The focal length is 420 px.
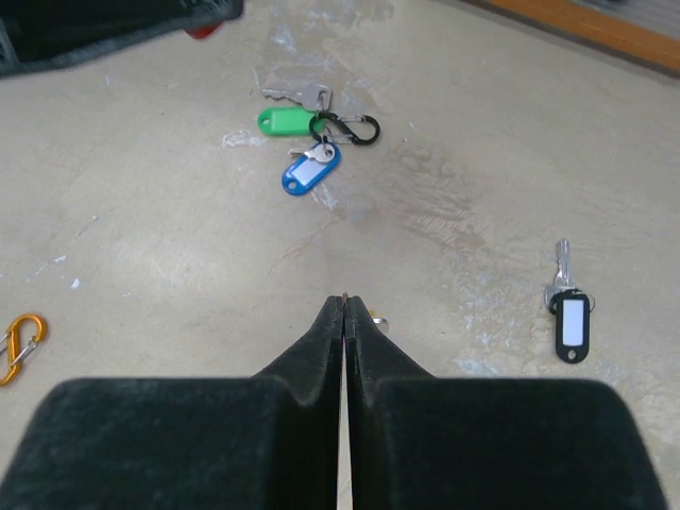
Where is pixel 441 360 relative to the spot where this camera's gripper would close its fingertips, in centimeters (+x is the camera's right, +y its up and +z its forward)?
(6.3, -5.0, 12.4)

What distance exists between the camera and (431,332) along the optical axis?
0.28 m

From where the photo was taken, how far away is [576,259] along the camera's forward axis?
0.940ft

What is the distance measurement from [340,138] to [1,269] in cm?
25.6

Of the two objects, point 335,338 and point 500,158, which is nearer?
point 335,338

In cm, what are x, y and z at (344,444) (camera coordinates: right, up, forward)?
(-0.1, -4.0, 9.0)

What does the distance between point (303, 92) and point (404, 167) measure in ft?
0.31

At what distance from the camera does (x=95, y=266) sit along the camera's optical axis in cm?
28.9

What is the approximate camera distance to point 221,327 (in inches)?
11.01

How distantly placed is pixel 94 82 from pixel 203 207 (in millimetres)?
138

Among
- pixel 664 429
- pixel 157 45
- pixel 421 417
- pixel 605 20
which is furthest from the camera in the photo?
pixel 157 45

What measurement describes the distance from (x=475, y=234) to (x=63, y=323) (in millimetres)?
290

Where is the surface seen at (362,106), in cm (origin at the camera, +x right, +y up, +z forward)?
(1.2, 11.5, 31.1)

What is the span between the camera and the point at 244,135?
1.008 feet

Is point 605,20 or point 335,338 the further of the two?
point 605,20

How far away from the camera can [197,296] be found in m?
0.28

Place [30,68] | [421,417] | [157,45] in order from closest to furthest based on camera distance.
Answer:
[421,417] → [30,68] → [157,45]

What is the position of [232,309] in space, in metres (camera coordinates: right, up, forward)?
(-0.078, -0.033, 0.282)

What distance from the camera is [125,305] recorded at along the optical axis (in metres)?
0.28

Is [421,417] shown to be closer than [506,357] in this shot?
Yes

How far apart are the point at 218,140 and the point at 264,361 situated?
0.536 ft

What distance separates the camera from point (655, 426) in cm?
26.4

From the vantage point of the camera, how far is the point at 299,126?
30.4 centimetres

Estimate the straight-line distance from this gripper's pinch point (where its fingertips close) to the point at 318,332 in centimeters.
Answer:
4.3

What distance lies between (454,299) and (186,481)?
0.27 metres

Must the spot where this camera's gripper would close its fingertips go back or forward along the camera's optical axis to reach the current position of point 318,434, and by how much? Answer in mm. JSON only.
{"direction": "back", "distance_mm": 99}

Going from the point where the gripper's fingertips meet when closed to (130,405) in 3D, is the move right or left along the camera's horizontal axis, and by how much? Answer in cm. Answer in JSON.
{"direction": "left", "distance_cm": 1.6}
